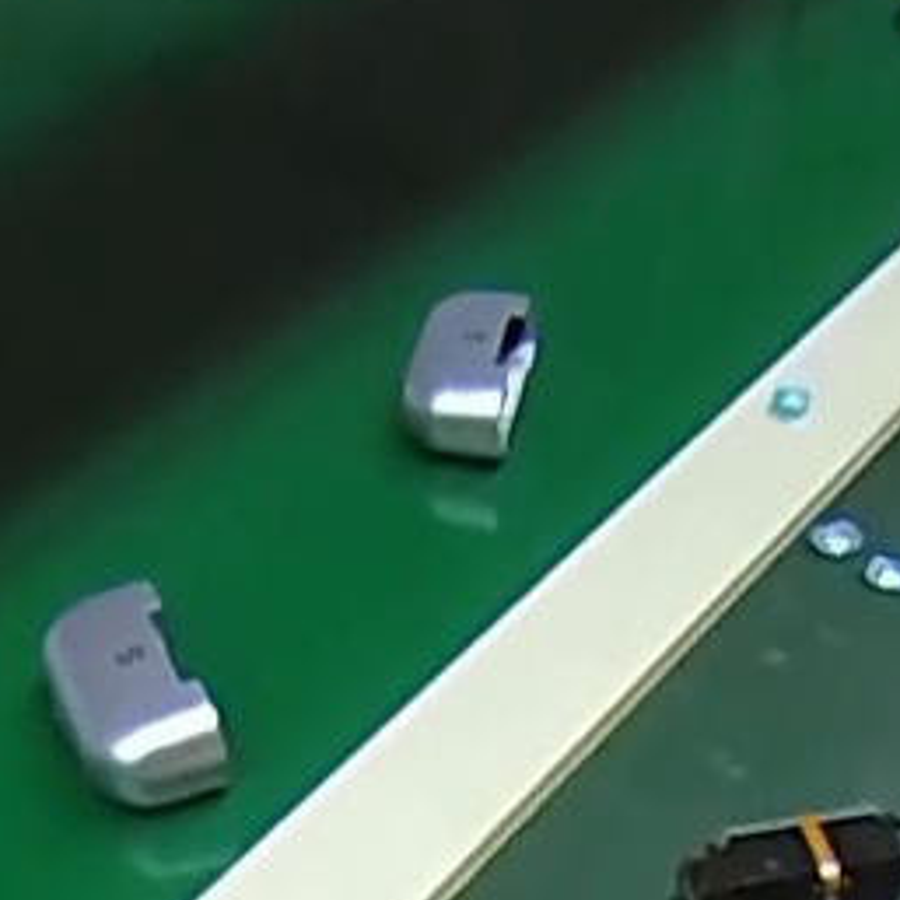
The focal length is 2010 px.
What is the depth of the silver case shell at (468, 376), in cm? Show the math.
Edges: (469, 290), (468, 460)
True size ≈ 4.7 cm
Size in the image = √((469 - 468)² + (460 - 290)²) = 170 px
Depth = focal length × true size / size in the image = 2010 × 4.7 / 170 = 55.6 cm
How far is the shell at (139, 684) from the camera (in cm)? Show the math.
Edges: (82, 598), (184, 802)
True size ≈ 5.2 cm
Size in the image = √((184 - 82)² + (802 - 598)²) = 228 px
Depth = focal length × true size / size in the image = 2010 × 5.2 / 228 = 45.8 cm
